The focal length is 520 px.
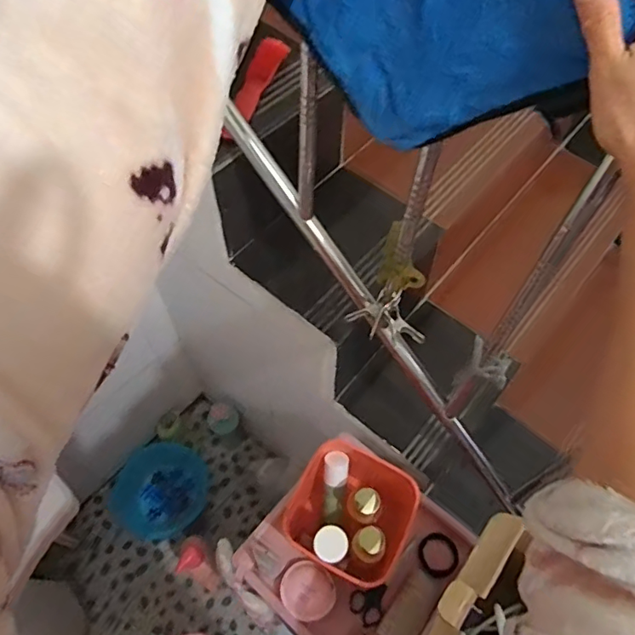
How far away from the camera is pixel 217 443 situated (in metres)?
1.660

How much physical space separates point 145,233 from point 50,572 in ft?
4.981

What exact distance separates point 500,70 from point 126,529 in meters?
1.464

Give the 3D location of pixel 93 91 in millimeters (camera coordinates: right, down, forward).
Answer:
(-72, -73, 166)

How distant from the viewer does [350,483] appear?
0.763 metres

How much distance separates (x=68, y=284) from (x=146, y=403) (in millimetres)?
1338

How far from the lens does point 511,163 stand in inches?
39.94

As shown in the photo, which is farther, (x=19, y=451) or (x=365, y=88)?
(x=365, y=88)

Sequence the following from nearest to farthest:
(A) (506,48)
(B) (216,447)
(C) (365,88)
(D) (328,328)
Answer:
(A) (506,48) < (C) (365,88) < (D) (328,328) < (B) (216,447)

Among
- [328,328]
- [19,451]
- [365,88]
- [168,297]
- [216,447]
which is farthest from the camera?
[216,447]

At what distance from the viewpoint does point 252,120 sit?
728 millimetres

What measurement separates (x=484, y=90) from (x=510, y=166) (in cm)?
70.3

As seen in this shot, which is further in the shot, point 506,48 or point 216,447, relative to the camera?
point 216,447

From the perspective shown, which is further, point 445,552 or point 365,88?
point 445,552

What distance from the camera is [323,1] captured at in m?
0.385

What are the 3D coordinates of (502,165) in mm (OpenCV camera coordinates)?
(362, -297, 1009)

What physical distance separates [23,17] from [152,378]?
1.304 meters

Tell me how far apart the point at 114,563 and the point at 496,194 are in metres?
1.335

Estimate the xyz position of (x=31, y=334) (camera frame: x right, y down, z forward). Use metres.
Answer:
(-0.090, 0.005, 0.162)

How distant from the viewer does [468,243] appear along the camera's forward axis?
1084 mm

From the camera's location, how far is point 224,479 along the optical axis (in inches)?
60.75

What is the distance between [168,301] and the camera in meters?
1.315

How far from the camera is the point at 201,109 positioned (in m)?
0.199
